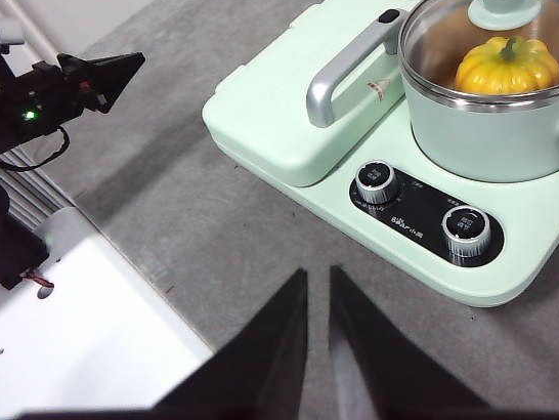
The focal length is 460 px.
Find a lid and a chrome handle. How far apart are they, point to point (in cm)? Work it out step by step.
Lid: pixel (557, 7), depth: about 35.4 cm
Chrome handle: pixel (384, 30), depth: about 42.1 cm
Offset across the image: about 12.2 cm
Depth offset = 42.1 - 35.4 = 6.7 cm
Total distance = sqrt(offset across the image^2 + depth offset^2) = sqrt(12.2^2 + 6.7^2) = 13.9 cm
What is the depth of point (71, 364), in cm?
43.7
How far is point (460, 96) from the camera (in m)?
0.318
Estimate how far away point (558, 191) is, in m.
0.352
